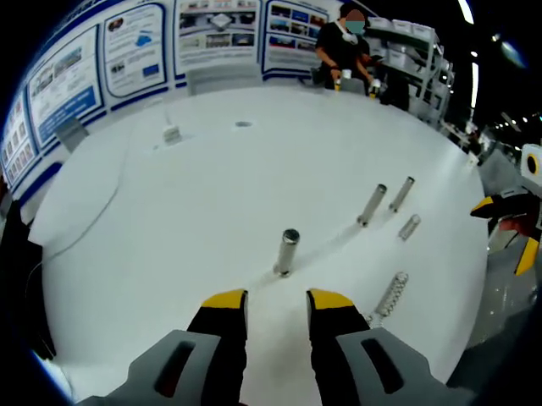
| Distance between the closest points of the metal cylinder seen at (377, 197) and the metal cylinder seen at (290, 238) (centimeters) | 10.5 cm |
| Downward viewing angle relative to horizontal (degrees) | 45° |
